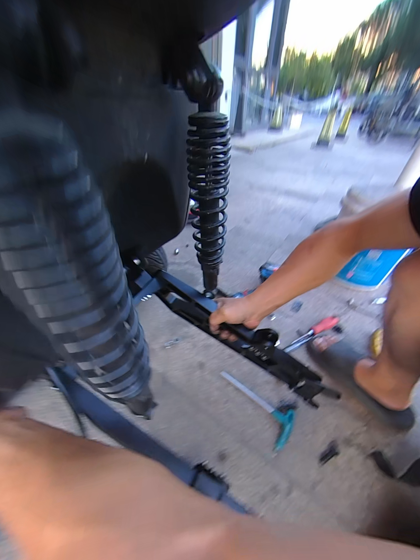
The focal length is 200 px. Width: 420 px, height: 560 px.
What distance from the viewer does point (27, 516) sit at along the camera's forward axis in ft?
0.451

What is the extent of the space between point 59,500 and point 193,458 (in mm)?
369

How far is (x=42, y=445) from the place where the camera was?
18.0 centimetres

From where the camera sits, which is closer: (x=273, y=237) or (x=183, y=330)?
(x=183, y=330)

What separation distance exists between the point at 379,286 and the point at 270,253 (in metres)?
0.454

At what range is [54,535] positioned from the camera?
0.126 metres

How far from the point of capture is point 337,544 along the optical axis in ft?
0.366

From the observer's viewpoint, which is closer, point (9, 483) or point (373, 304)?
point (9, 483)

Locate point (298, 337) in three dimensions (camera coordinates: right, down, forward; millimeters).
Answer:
(278, 180, 640)

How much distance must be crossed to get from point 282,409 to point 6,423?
0.507m

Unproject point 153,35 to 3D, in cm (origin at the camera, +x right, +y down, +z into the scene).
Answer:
(-3.6, -15.7, 13.1)

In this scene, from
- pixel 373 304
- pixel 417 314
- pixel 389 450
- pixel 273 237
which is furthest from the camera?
pixel 273 237

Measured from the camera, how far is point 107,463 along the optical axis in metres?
0.164

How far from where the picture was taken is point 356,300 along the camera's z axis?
2.515ft

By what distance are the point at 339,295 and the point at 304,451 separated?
55.5 cm

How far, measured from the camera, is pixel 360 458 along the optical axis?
1.415 feet

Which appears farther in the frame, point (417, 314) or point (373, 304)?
point (373, 304)

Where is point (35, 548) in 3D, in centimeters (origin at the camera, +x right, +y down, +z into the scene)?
(-10.7, 16.4, 12.5)

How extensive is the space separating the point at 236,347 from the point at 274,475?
25.4 cm

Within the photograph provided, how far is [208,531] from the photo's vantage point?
12.6cm

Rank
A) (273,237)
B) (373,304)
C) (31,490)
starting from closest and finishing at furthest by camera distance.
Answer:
(31,490)
(373,304)
(273,237)

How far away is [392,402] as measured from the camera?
1.553ft

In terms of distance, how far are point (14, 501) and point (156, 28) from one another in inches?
13.05
